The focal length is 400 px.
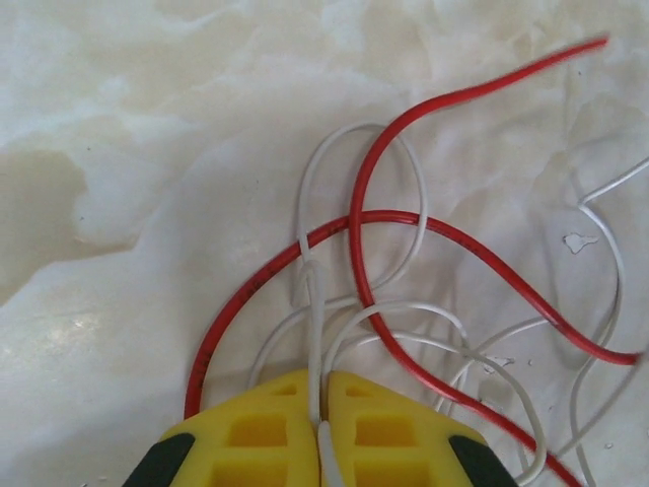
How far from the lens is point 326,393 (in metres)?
0.08

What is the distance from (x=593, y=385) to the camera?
0.13 meters

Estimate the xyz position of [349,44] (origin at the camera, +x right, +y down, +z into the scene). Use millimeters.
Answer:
(8, -54, 107)

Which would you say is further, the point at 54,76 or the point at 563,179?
the point at 563,179

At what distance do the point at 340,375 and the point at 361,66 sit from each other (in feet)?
0.26

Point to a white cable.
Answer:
[313, 304]

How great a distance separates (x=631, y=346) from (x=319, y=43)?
0.15 metres

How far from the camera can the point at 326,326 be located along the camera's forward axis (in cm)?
10.0

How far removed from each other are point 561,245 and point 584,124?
0.146ft

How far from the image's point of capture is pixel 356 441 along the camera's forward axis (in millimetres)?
70

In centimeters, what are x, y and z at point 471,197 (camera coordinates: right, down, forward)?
(4.6, -1.5, 11.8)

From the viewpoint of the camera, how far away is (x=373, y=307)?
10.2 centimetres

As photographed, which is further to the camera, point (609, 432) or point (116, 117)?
point (609, 432)

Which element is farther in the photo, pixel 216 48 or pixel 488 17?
pixel 488 17

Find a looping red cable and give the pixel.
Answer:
(385, 215)

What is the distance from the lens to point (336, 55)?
105mm

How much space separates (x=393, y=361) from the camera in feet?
0.35

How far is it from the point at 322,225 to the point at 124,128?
50 millimetres

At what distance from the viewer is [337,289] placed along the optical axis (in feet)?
0.33
